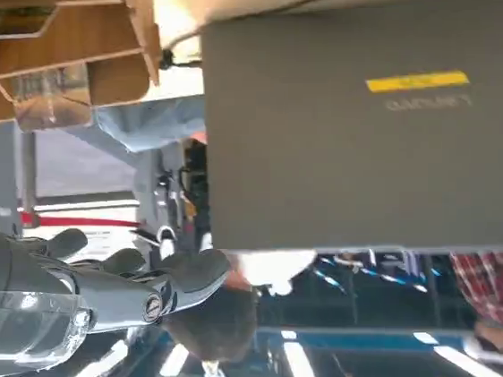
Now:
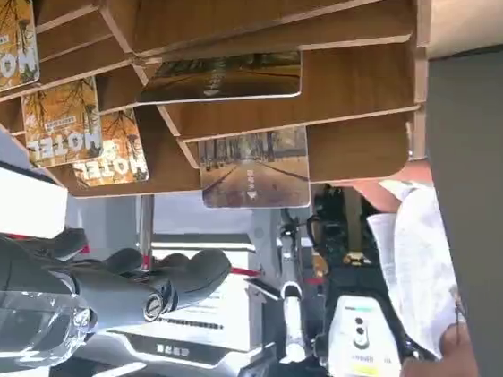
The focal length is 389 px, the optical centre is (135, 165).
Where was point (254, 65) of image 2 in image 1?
[23, 15]
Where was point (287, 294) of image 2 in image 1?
[163, 237]
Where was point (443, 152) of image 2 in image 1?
[212, 92]
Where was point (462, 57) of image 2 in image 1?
[232, 21]
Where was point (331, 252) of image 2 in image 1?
[197, 196]
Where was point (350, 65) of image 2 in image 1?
[107, 19]
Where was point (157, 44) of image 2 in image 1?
out of view
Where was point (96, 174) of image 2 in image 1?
out of view
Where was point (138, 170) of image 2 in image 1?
out of view
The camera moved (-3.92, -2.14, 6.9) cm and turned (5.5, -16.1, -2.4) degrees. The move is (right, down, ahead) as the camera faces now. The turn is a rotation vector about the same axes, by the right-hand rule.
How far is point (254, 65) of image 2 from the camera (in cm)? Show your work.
In image 1: (23, 15)
Lens distortion: small
Without the rotation = (23, 15) rotated by (-5.5, 16.1, 2.4) degrees = (142, 59)
Disparity in x = 142 - 254 = -112 px
Pixels from centre = 142 - 135 = 7 px
Depth = (focal length · move right - pixels from centre · move ahead) / disparity = (389 · (-3.92) - 7 · 6.9) / (-112) = (-1524.88 - 48.3) / (-112) = -1573.18 / (-112) = 14.0 cm
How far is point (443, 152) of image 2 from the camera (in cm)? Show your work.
In image 1: (212, 92)
Lens distortion: small
Without the rotation = (212, 92) rotated by (-5.5, 16.1, 2.4) degrees = (336, 131)
Disparity in x = 336 - 443 = -107 px
Pixels from centre = 336 - 135 = 201 px
Depth = (focal length · move right - pixels from centre · move ahead) / disparity = (389 · (-3.92) - 201 · 6.9) / (-107) = (-1524.88 - 1386.9) / (-107) = -2911.78 / (-107) = 27.2 cm
